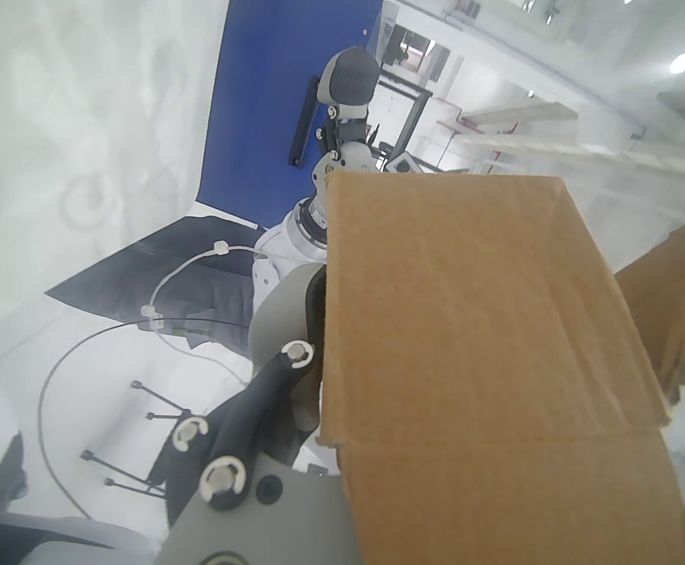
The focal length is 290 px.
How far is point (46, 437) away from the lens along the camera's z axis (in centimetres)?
120.1

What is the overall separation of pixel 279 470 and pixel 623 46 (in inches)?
285.20

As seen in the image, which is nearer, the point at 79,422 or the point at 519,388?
the point at 519,388

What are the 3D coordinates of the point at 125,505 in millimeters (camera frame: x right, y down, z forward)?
(-1584, 1628, 1861)

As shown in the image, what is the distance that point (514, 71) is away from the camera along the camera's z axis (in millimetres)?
4887

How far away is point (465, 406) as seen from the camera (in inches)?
2.54

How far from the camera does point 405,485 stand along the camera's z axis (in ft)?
0.185

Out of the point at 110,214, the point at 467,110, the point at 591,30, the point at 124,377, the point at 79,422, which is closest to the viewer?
the point at 110,214

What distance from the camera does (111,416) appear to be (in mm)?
1692

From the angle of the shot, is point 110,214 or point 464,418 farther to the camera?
point 110,214

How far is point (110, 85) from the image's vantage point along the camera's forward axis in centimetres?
23.2

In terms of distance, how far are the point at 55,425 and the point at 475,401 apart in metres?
1.973

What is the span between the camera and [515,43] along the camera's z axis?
15.116ft

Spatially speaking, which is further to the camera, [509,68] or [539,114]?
[539,114]

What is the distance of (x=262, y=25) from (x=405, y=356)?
532 millimetres

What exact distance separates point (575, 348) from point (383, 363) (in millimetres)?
50

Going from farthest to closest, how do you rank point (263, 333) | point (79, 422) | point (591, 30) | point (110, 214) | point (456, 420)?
1. point (591, 30)
2. point (79, 422)
3. point (110, 214)
4. point (263, 333)
5. point (456, 420)

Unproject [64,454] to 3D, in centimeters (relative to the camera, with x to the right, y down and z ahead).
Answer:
(-147.9, 91.3, 134.1)

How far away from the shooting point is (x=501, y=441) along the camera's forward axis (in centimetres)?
6.1

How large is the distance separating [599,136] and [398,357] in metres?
6.979

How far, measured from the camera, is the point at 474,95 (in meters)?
6.349

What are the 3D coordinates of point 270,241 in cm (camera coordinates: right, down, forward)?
(-8.9, -5.0, 35.4)

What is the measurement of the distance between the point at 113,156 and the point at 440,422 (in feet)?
1.163
